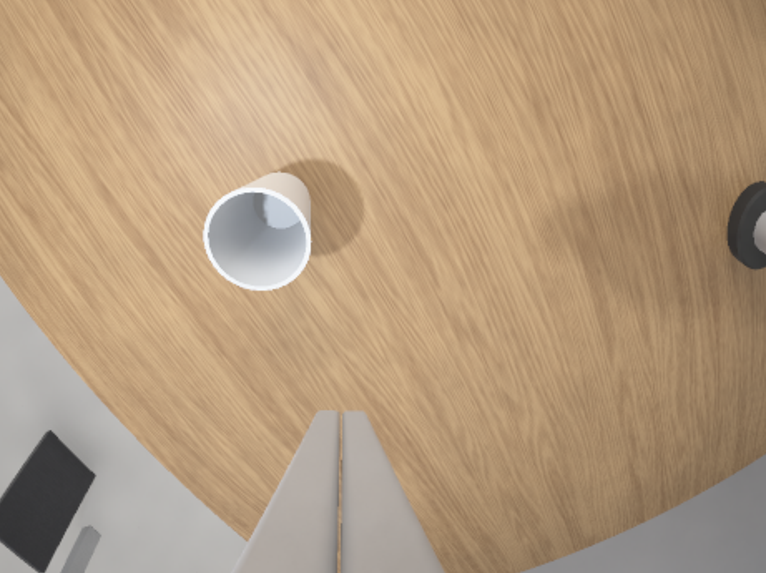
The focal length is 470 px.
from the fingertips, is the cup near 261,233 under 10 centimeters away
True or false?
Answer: false
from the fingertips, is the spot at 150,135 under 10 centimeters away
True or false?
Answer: false
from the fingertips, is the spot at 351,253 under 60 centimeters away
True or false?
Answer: true
